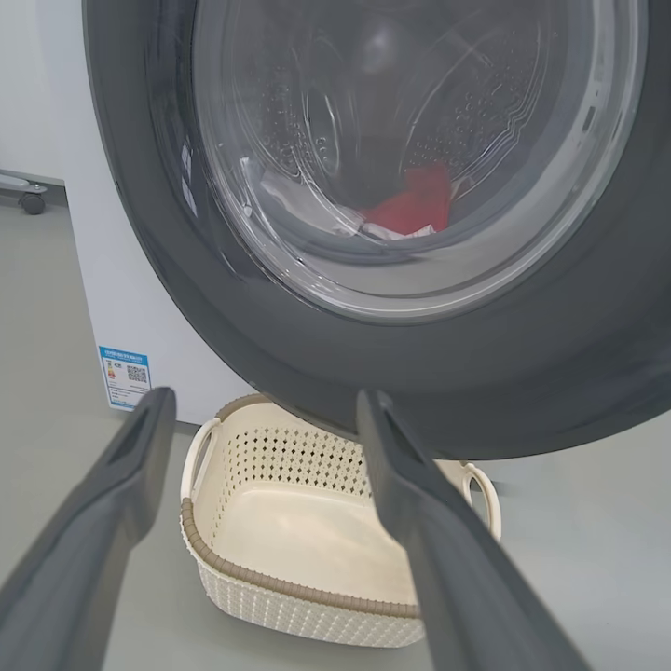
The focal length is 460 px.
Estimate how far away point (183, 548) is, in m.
0.546
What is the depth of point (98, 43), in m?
0.342
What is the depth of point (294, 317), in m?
0.452
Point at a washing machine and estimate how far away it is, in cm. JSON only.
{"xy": [98, 280], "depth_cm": 52.6}
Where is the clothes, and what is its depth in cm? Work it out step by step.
Location: (415, 199)
Edges: (376, 205), (450, 195)
Size in the image = √((450 - 376)² + (205 - 195)²) = 75 px
Actual size ≈ 7.3 cm
Distance = focal length · actual size / size in the image = 460 · 7.3 / 75 = 44.8 cm
